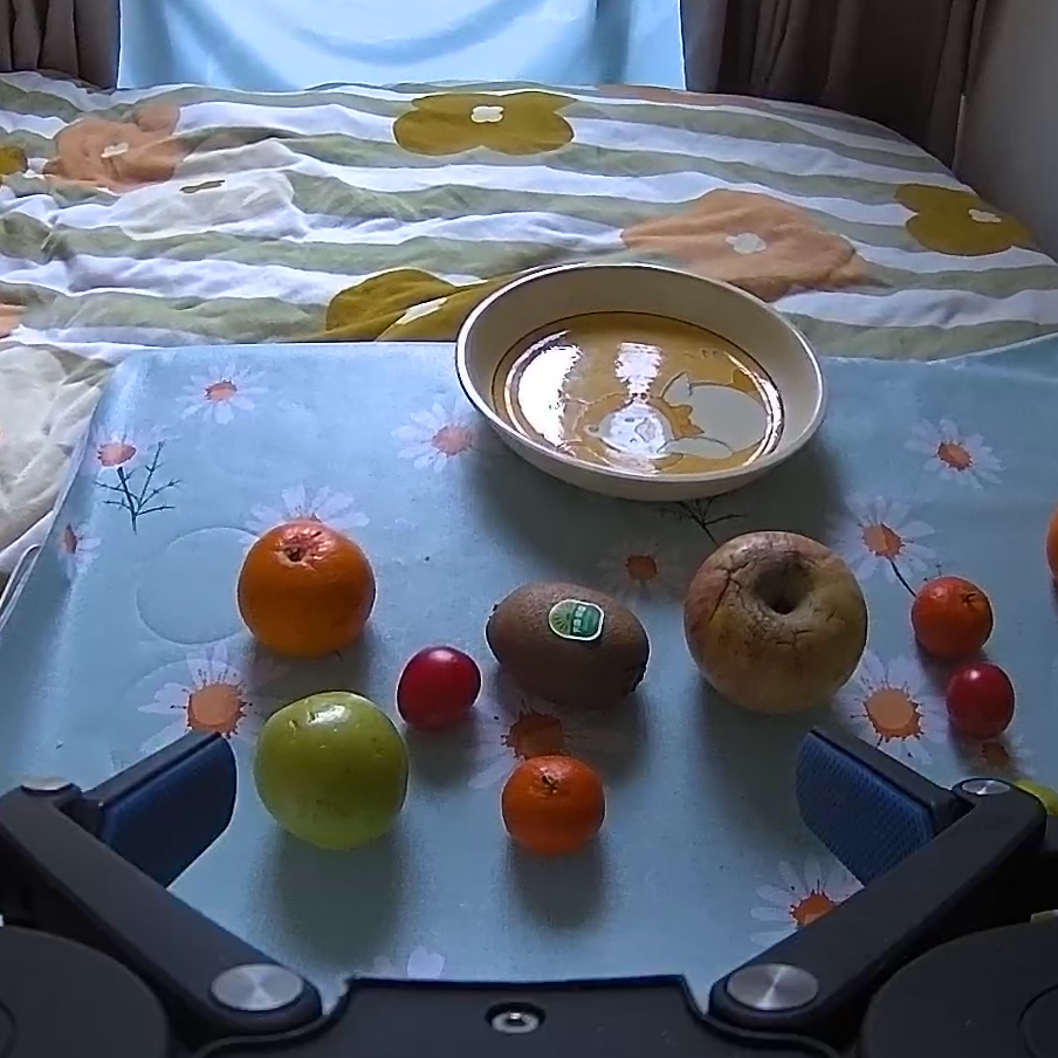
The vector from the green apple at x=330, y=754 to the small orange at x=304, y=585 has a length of 0.082 m.
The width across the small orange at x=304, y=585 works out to 0.055 m.
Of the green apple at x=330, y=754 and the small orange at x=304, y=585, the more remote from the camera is the small orange.
